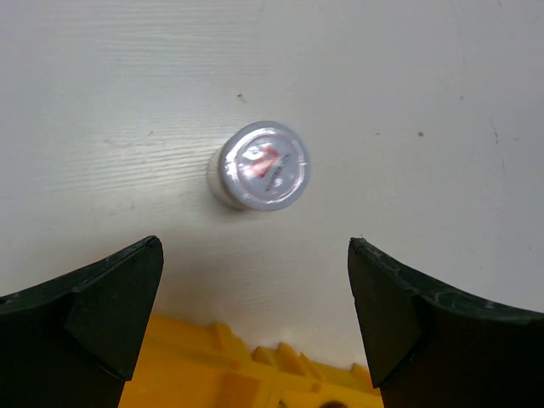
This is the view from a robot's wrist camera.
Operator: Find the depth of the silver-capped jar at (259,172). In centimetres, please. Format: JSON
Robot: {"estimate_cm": 22}
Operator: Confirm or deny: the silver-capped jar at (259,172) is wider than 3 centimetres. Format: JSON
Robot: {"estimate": true}
